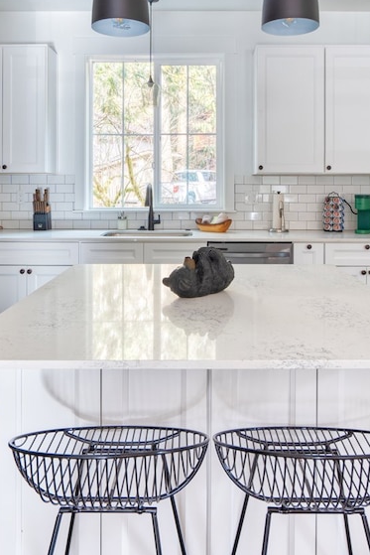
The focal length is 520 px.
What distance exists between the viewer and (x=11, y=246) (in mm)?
4007

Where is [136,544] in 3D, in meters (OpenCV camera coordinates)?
(-0.15, 0.81, 1.72)

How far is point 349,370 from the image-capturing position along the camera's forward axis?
1.59 m

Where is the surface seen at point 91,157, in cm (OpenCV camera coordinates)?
(-83, -107, 453)

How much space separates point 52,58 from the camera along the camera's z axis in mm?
4213

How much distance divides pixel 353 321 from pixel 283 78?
2.95 m

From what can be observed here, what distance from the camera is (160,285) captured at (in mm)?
2178

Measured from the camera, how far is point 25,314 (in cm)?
169

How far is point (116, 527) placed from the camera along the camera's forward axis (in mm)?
1711

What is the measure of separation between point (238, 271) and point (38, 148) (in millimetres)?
2444

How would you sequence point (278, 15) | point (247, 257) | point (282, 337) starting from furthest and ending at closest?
point (247, 257)
point (278, 15)
point (282, 337)

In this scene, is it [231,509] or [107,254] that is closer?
[231,509]

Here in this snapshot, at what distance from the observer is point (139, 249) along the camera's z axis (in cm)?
394

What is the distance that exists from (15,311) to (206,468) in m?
0.77

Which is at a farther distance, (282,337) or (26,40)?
(26,40)

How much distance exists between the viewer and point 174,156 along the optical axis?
448 cm

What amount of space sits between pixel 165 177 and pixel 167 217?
359mm

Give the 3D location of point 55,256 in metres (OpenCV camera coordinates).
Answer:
(-0.99, -0.17, 4.01)

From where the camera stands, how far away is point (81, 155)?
4.52m

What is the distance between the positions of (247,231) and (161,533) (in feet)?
9.89

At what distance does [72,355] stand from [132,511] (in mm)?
377

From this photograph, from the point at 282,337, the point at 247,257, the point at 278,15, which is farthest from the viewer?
the point at 247,257

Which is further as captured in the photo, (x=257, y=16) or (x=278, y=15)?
(x=257, y=16)
